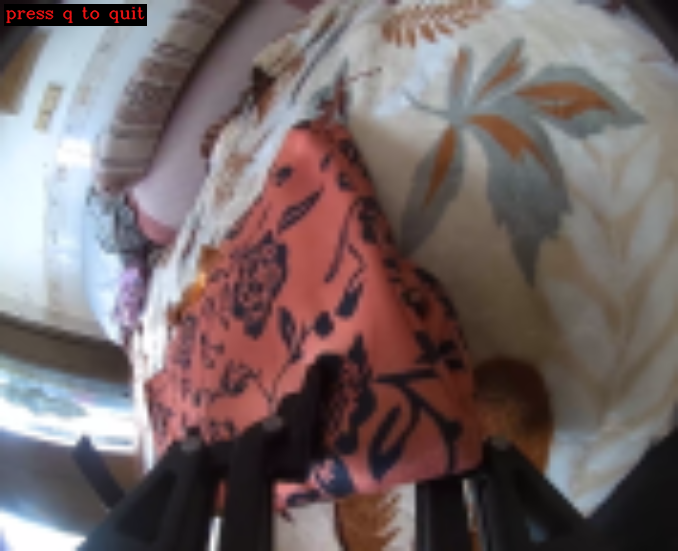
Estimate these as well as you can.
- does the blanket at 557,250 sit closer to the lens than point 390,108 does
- Yep.
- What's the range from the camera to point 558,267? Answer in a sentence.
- The camera is 2.9 inches from point 558,267.
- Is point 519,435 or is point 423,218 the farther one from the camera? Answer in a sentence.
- Point 423,218 is the more distant one.
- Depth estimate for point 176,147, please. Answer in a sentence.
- It's 19.7 inches away.
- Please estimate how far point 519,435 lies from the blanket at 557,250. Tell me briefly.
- Around 2.7 inches.
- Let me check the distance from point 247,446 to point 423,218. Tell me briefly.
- 4.6 inches
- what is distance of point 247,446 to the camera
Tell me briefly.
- About 2.5 inches from the camera.
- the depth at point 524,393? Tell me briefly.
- About 2.9 inches from the camera.
